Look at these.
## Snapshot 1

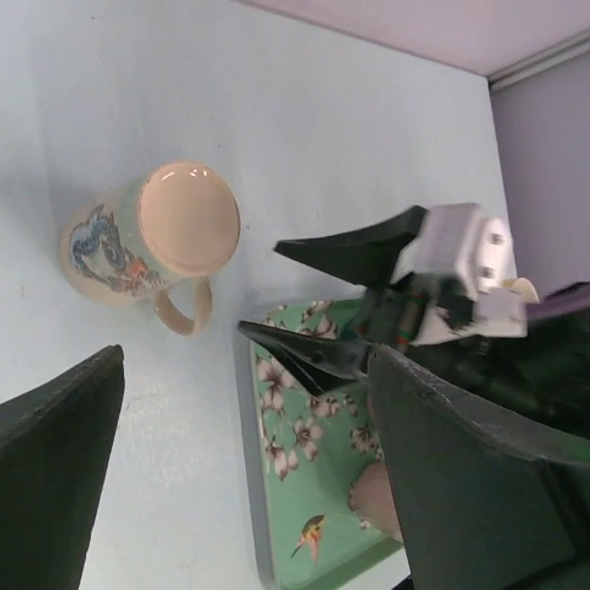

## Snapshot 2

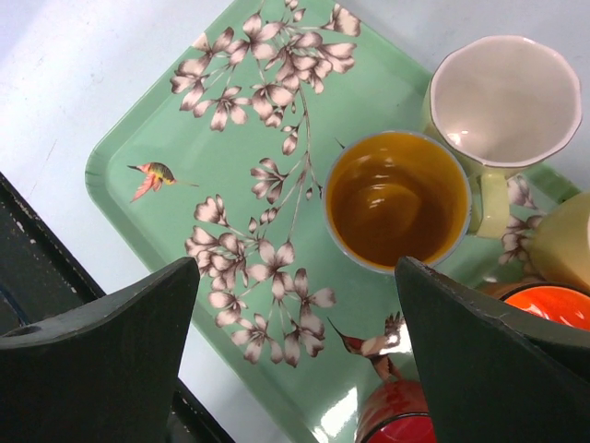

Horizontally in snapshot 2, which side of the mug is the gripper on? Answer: Left
